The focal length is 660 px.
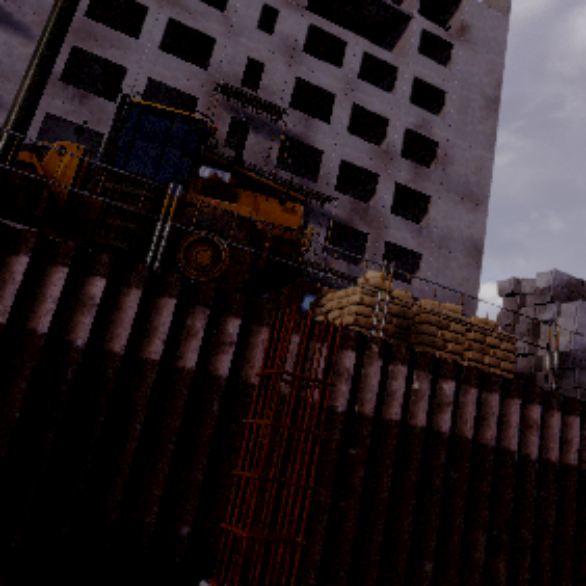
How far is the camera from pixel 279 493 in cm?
1005

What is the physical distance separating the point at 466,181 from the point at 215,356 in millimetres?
37035

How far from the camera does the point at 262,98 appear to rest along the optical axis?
118 feet

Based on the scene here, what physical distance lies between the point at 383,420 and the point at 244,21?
33.0m

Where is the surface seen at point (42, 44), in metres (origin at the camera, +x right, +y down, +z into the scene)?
(-3.77, -3.82, 10.06)

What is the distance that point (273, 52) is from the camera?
38.6 meters

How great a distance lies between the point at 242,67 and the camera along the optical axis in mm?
37631

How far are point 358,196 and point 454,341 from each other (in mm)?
31900

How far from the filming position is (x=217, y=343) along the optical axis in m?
9.93

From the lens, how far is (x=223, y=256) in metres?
12.3

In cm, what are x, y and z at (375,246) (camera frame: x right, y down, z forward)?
(509, -300, 3971)

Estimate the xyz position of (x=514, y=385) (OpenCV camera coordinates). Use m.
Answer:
(4.07, 1.62, 12.06)

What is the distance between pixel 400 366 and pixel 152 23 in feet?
101

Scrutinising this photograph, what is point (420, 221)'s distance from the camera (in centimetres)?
4376

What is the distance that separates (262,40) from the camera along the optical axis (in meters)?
38.4

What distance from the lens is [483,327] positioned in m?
12.3

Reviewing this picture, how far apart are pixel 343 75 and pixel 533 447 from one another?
33.0m
